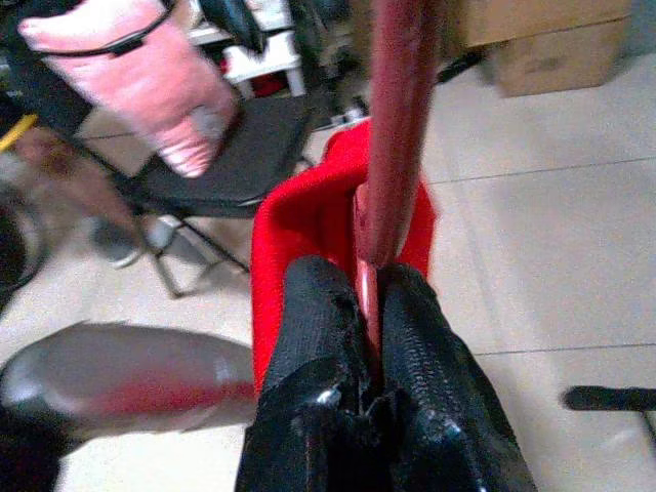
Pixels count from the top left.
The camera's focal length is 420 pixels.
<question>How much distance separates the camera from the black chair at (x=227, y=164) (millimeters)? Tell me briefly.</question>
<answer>From where the picture was taken, the black chair at (x=227, y=164) is about 879 mm away.</answer>
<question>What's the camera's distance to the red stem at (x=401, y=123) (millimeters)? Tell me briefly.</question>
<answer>The camera is separated from the red stem at (x=401, y=123) by 52 mm.</answer>
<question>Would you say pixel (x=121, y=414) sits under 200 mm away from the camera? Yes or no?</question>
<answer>No.</answer>
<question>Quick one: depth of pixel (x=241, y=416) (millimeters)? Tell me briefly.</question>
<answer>Pixel (x=241, y=416) sits 446 mm from the camera.</answer>
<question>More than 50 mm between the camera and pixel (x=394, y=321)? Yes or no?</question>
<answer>Yes.</answer>
